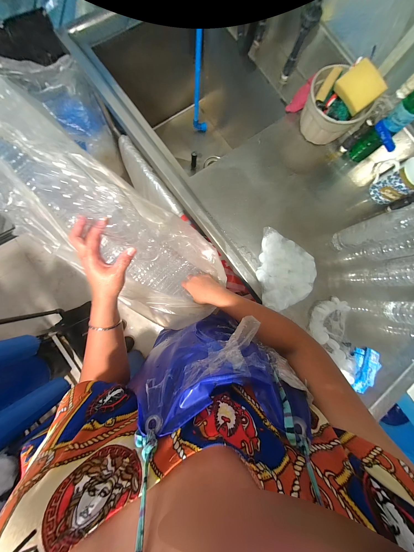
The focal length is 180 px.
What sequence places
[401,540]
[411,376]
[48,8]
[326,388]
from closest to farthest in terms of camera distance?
1. [401,540]
2. [326,388]
3. [411,376]
4. [48,8]

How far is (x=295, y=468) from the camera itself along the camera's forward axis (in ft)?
0.533

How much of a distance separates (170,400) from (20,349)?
103.6cm

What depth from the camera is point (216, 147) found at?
1.002 meters

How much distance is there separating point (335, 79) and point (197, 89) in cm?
62.4

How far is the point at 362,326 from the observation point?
556 mm

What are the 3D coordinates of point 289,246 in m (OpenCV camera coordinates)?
(0.230, -0.084, 0.491)

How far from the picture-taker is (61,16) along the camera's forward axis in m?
0.641

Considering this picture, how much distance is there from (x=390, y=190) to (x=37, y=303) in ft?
6.624

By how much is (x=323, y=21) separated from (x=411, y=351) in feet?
3.318

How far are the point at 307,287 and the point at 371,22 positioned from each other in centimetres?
71.3

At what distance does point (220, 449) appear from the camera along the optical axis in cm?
16.5

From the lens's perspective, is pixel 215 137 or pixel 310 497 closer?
pixel 310 497

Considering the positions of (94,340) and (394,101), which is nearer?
(94,340)

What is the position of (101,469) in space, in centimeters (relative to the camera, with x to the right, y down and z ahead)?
(-9.2, 16.9, 15.3)

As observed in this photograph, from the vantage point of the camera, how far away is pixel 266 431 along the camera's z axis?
187 millimetres

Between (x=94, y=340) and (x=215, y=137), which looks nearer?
(x=94, y=340)

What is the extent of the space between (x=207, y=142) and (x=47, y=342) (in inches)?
63.40

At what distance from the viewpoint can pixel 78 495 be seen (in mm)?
139

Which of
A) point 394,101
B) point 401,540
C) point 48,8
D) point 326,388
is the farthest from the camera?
point 48,8

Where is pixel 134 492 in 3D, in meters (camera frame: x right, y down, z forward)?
(-0.059, 0.176, 0.143)

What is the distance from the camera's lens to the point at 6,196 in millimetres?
369

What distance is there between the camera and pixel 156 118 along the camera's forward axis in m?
0.877
